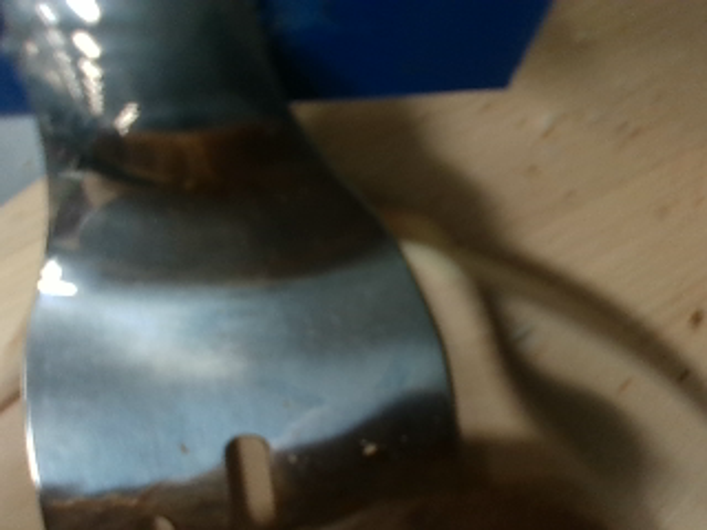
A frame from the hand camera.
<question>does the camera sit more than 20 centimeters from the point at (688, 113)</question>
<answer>No</answer>
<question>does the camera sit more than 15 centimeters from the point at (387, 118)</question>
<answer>No</answer>
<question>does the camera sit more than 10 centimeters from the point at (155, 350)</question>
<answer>No</answer>
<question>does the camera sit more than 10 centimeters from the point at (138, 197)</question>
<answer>No</answer>
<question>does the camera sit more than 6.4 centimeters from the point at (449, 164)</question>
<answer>Yes</answer>
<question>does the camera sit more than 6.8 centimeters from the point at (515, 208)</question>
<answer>Yes</answer>
